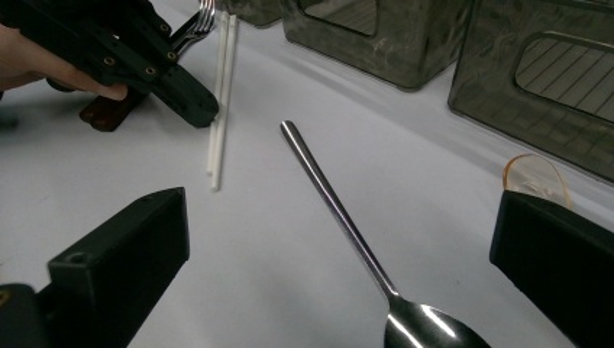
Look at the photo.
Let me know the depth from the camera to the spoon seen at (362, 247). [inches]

Roughly 6.0 in

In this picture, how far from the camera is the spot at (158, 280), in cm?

Roughly 7.4 cm

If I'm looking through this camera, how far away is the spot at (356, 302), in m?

Roughly 0.135 m

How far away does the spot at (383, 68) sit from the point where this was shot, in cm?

Roughly 22.8 cm

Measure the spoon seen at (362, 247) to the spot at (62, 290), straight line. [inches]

Roughly 4.7 in

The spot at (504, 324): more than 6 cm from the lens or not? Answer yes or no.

Yes

